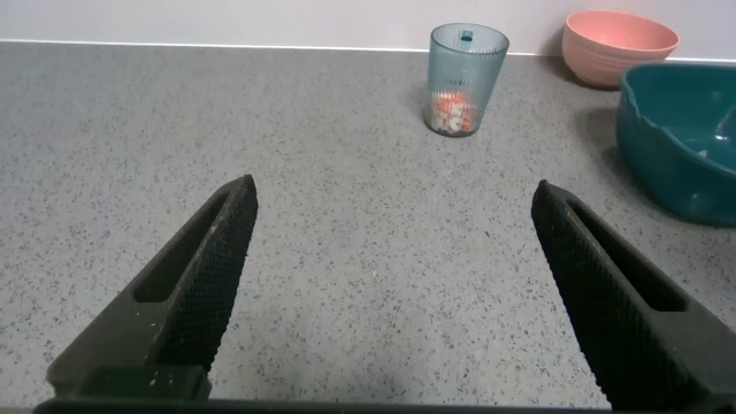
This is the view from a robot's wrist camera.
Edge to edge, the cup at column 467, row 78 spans 0.076 m.
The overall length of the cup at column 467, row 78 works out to 0.138 m.
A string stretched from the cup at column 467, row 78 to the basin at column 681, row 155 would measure 0.209 m.
